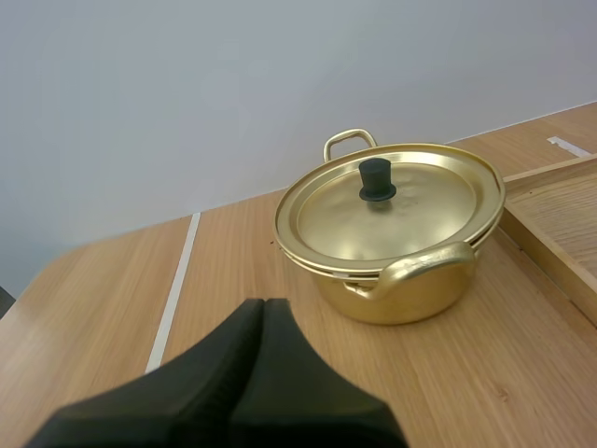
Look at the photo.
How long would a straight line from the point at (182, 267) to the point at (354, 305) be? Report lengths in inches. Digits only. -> 8.9
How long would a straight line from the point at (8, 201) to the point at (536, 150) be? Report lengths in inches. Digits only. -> 25.7
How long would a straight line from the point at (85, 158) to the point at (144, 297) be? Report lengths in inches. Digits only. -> 7.9
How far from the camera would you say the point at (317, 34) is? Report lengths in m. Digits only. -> 0.388
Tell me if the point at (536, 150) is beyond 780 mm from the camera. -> no
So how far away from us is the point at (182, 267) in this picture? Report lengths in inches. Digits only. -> 15.8
